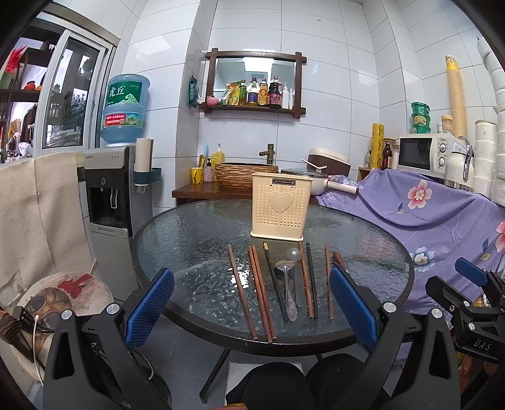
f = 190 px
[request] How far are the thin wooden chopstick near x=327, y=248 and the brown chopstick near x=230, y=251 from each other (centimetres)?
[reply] 22.6 cm
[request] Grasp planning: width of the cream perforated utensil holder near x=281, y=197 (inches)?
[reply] 5.1 in
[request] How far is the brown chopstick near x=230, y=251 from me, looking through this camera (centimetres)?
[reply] 39.9 cm
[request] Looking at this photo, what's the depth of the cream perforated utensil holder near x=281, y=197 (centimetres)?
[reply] 44.5 cm
